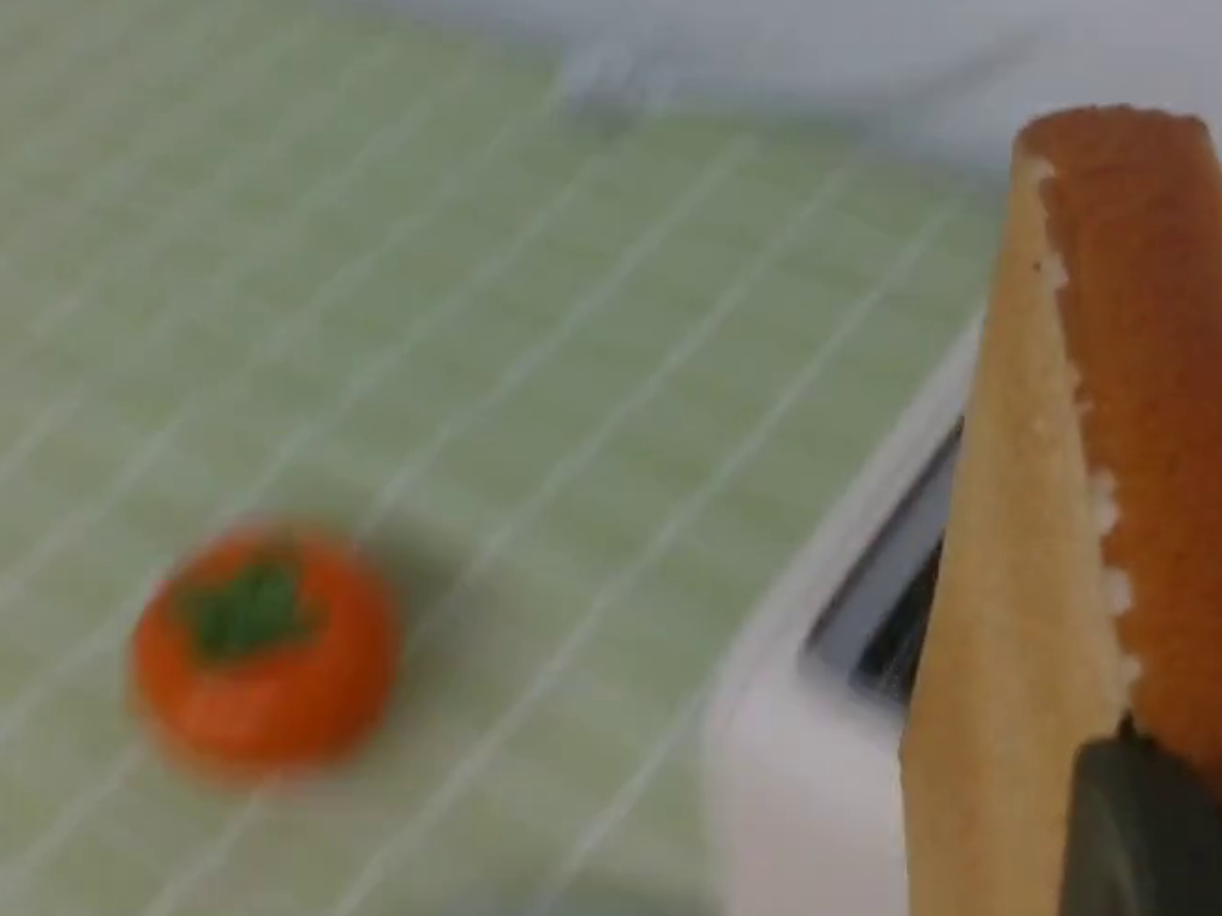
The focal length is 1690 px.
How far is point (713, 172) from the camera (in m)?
0.705
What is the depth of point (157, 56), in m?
0.834
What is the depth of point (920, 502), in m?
0.376
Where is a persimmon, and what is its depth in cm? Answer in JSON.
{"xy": [267, 646], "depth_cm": 51.6}
